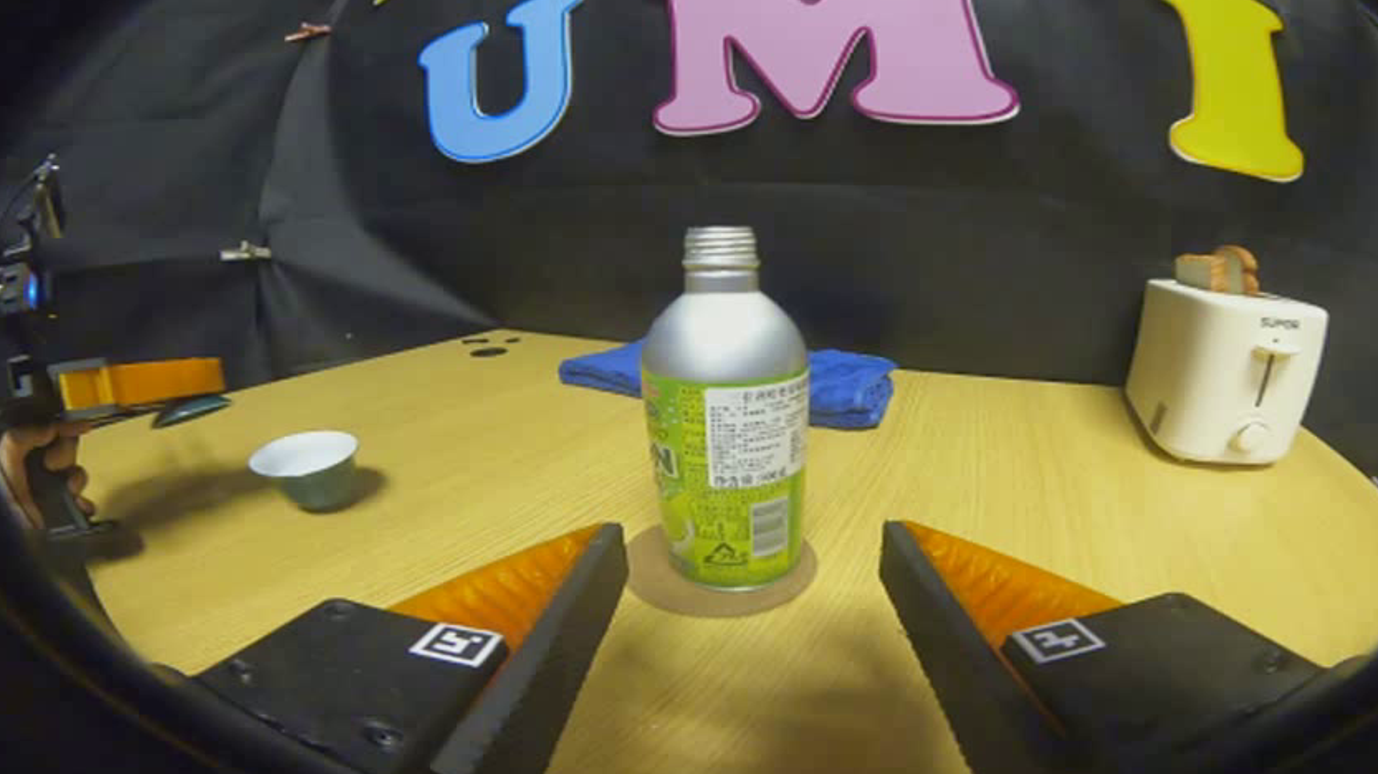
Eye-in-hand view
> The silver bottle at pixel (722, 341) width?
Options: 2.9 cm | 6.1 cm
6.1 cm
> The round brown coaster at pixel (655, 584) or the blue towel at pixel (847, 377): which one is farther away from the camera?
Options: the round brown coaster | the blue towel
the blue towel
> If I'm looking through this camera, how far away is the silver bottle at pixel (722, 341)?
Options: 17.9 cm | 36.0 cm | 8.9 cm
17.9 cm
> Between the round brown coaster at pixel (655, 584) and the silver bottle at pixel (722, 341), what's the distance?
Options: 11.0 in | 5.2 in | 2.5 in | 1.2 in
5.2 in
